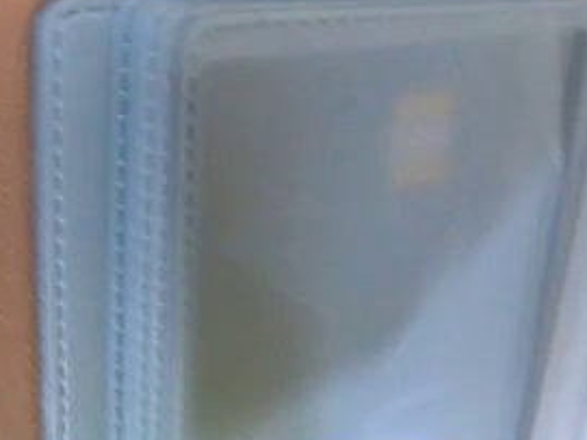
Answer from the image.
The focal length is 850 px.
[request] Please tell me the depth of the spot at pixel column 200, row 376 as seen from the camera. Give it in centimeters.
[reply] Around 8.5cm
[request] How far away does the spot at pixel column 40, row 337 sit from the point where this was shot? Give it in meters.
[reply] Around 0.081m
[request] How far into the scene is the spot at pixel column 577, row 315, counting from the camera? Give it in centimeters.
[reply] Around 12.1cm
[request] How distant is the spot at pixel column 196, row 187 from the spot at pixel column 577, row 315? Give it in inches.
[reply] Around 2.7in
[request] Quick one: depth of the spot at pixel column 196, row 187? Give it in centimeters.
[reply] Around 7.7cm
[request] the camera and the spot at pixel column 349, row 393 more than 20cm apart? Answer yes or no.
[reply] No
